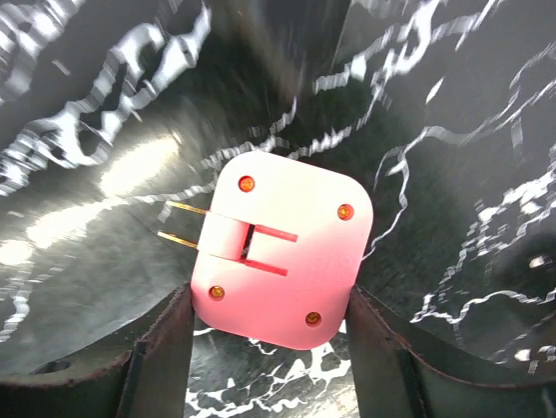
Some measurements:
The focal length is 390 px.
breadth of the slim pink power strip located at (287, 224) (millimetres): 56
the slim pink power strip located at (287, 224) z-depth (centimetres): 13.3
